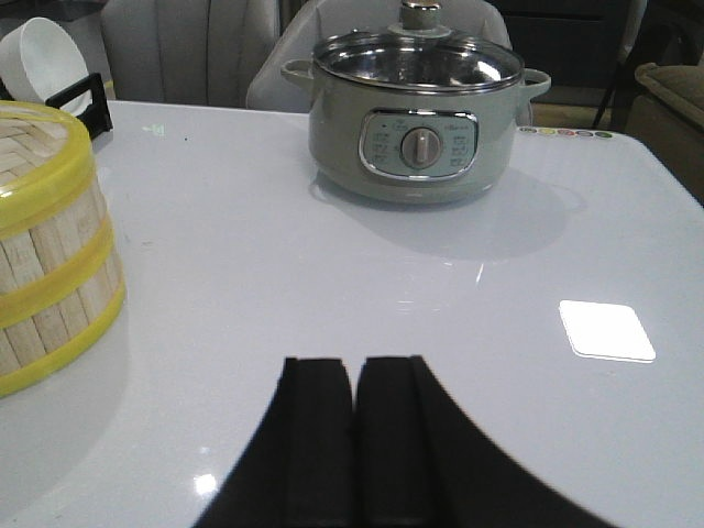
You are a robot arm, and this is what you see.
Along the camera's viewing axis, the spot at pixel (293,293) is 47.7 cm out.
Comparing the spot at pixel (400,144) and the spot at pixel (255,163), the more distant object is the spot at pixel (255,163).
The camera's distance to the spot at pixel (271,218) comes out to 58.5 cm.
